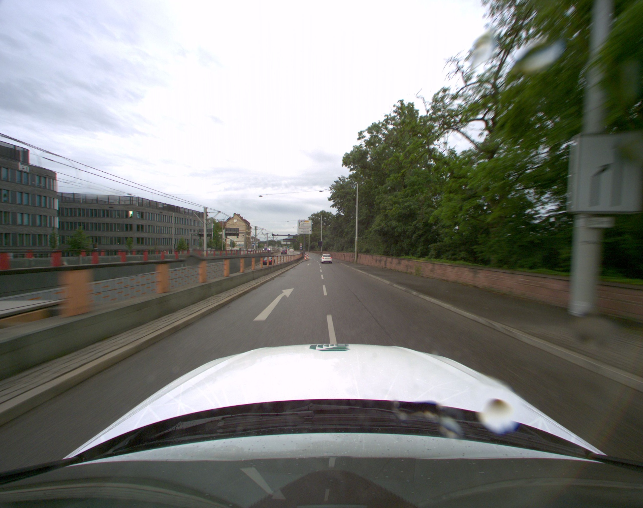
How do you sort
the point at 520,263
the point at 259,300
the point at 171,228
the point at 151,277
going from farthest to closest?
1. the point at 171,228
2. the point at 151,277
3. the point at 520,263
4. the point at 259,300

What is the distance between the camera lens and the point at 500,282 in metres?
8.54

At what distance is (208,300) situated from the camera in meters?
7.18

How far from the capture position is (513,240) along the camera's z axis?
1042 cm

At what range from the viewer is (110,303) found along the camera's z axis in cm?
424

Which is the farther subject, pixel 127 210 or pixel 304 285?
pixel 127 210

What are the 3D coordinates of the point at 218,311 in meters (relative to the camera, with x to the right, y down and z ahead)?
(-2.86, 1.54, 6.39)

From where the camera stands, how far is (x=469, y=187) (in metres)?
11.6

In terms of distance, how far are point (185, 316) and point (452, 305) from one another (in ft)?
21.7

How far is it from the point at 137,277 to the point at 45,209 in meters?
51.2

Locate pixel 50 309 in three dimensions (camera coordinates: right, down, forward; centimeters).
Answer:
(-506, 103, 442)

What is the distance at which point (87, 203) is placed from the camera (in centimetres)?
6466

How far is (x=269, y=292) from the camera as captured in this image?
952 centimetres

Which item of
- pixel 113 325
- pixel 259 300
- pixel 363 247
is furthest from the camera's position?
pixel 363 247

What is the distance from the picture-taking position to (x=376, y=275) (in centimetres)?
1539

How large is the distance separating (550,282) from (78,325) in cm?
1036

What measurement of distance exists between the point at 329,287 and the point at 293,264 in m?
20.6

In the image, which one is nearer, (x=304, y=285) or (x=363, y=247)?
(x=304, y=285)

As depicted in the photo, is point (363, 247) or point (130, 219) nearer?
point (363, 247)

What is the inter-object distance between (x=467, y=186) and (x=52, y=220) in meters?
70.9

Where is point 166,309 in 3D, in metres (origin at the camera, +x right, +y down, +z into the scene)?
(-3.66, 1.29, 5.51)

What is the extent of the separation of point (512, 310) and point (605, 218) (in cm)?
500

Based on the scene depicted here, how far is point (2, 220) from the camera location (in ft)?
132
